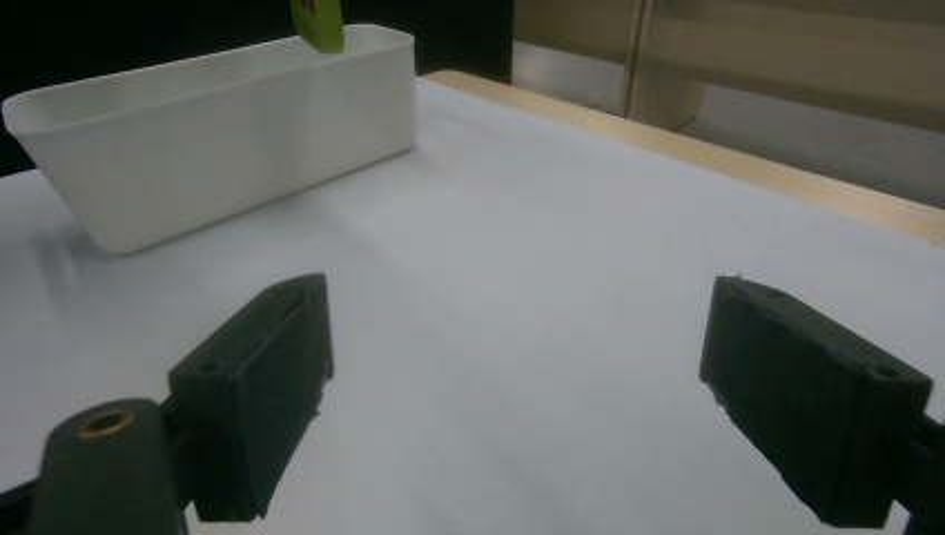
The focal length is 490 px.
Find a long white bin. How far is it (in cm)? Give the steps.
Position in the image: (166, 146)
Edge pixels: (48, 177), (413, 103)
Size in pixels = √((413 - 48)² + (177 - 103)²) = 372 px
Physical size ≈ 25.6 cm
Depth = focal length · physical size / size in pixels = 490 · 25.6 / 372 = 33.7 cm
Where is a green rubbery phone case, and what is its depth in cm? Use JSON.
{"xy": [319, 25], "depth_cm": 28.4}
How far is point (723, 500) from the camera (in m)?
0.189
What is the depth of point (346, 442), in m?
0.217
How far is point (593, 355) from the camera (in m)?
0.249
